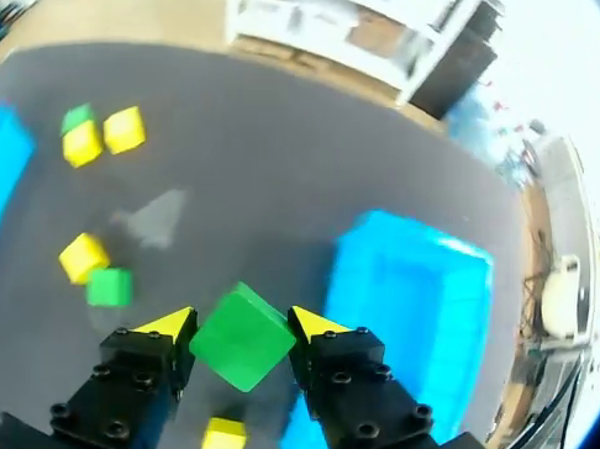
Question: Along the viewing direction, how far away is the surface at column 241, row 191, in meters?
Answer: 0.249 metres

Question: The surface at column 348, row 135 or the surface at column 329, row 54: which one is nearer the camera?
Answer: the surface at column 348, row 135

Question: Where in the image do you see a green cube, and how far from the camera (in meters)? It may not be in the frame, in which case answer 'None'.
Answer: column 241, row 339, 0.093 metres

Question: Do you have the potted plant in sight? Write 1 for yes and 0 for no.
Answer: 0

